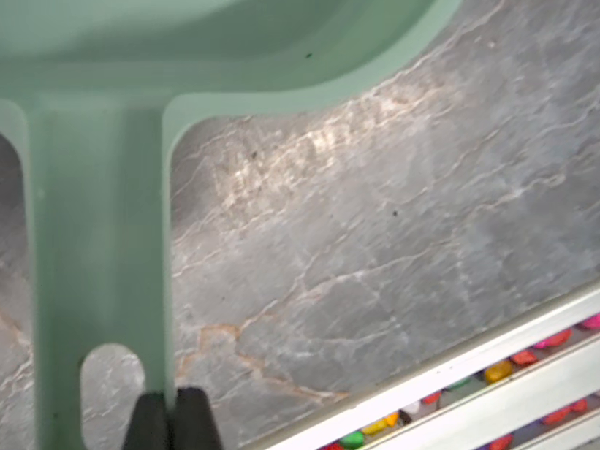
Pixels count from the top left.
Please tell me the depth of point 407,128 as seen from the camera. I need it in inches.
The z-distance from the camera to point 407,128 is 6.5 in.
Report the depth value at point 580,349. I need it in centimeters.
In this image, the depth of point 580,349 is roughly 22.3 cm.
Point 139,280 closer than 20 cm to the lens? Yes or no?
Yes
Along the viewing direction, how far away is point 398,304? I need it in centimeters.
In this image, the depth of point 398,304 is roughly 18.8 cm.
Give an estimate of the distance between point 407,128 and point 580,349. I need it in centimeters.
Going straight from point 407,128 to point 580,349 covers 11.1 cm.
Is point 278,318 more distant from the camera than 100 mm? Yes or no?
Yes
